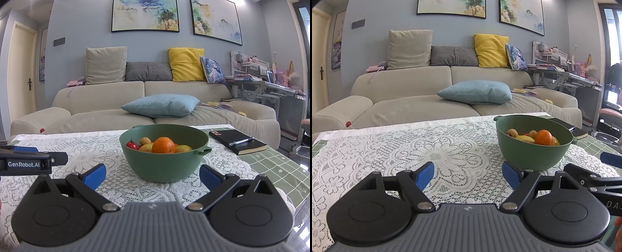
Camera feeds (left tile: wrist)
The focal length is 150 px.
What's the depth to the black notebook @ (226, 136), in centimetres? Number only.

49.8

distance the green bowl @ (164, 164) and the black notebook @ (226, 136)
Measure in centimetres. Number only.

36.5

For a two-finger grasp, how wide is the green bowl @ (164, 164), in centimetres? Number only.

16.2

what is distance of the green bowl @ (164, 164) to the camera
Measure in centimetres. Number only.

23.9

